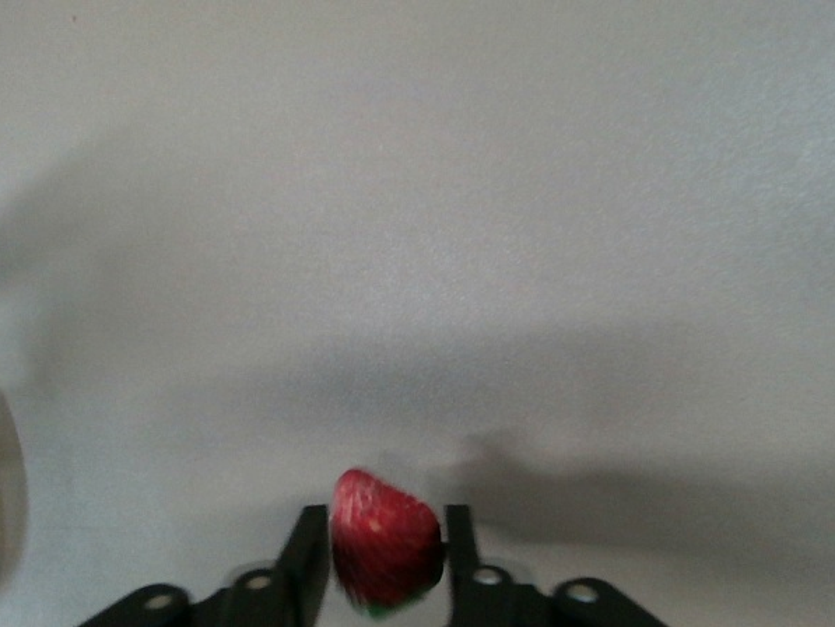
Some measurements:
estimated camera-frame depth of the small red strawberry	14 cm
